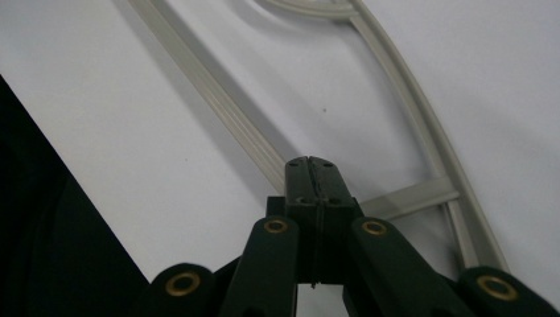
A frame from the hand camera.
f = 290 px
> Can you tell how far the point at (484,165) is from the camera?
About 12.8cm from the camera.
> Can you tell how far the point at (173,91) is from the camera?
About 16.5cm from the camera.
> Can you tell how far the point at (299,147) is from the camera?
About 14.4cm from the camera.
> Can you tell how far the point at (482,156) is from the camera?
About 12.9cm from the camera.
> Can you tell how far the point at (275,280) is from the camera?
About 5.3cm from the camera.
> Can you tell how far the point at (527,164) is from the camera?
About 12.5cm from the camera.
